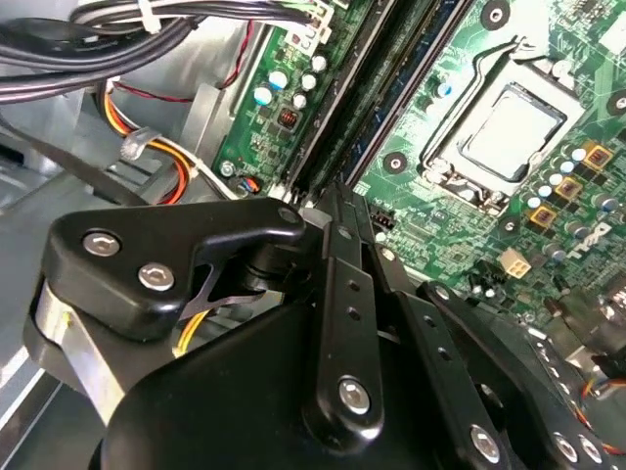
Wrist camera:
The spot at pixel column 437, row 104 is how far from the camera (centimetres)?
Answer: around 18.0 cm
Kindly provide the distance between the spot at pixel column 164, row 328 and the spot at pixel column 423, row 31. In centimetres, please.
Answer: around 15.5 cm
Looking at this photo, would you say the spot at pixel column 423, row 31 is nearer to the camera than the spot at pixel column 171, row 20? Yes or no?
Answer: no
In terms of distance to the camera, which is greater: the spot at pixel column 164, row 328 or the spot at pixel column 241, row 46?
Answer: the spot at pixel column 241, row 46
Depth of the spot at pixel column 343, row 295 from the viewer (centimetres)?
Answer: around 8.9 cm
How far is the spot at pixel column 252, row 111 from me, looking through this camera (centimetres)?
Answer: around 18.4 cm
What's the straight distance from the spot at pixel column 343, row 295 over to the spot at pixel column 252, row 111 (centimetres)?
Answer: around 12.4 cm
